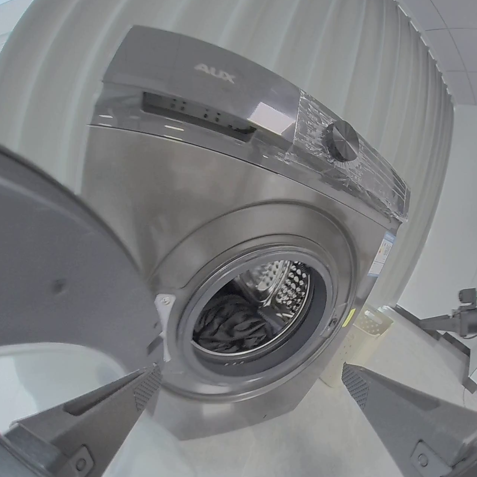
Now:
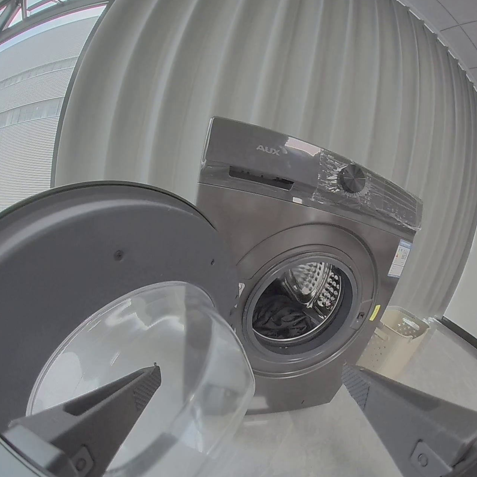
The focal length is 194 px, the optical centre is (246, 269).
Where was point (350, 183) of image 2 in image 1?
[341, 146]
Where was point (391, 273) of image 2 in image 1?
[370, 272]
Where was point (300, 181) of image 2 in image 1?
[267, 129]
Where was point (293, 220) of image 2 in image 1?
[254, 193]
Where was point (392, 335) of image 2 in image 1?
[359, 333]
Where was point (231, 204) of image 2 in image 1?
[144, 161]
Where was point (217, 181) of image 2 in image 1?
[122, 122]
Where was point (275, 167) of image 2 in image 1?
[228, 101]
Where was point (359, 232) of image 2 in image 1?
[344, 219]
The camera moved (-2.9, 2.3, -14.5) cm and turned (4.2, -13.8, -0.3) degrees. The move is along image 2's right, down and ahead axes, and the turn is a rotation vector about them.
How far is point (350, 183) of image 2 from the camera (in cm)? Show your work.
Match in image 1: (341, 146)
Lens distortion: too large to triangulate
Depth ≈ 33.5 cm
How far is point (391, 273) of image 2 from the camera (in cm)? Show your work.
Match in image 1: (370, 272)
Lens distortion: too large to triangulate
Depth ≈ 46.5 cm
